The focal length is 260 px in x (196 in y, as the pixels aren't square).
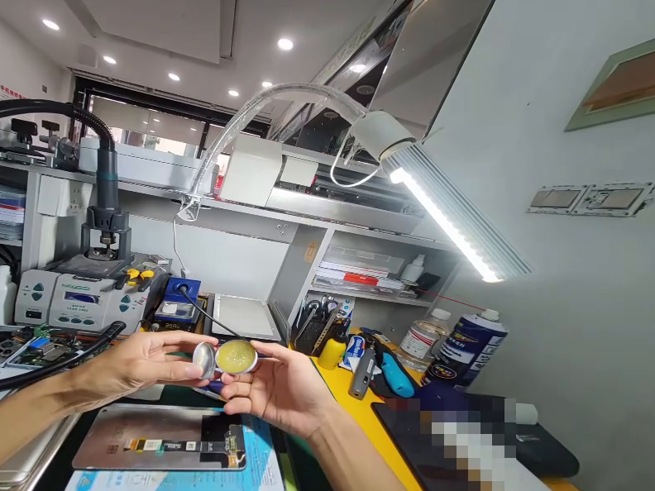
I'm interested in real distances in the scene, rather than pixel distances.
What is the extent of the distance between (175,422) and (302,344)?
12.11 inches

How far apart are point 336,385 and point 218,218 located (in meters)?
0.514

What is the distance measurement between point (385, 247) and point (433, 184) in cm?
47.4

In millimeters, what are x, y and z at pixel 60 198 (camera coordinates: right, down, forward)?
(-440, -108, 342)

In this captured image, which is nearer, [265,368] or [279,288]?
[265,368]

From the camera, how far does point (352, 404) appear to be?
1.445 feet

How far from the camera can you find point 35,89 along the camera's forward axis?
2.146m

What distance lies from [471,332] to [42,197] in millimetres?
795

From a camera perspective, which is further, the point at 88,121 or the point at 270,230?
the point at 270,230

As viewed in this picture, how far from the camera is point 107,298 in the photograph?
0.342 meters

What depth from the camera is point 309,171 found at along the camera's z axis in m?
0.495

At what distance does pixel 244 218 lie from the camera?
63.0 cm

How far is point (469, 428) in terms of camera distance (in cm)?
51.7

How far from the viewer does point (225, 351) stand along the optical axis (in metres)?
0.291

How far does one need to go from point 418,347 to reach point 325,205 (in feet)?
1.447

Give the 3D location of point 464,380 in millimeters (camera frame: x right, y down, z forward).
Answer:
(230, 318, 549)

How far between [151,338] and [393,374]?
460 millimetres

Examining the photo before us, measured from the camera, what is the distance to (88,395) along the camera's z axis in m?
0.174

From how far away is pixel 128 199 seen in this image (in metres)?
0.537

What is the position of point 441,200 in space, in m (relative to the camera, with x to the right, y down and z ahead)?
(0.084, -0.046, 0.246)

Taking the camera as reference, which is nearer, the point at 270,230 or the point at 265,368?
the point at 265,368
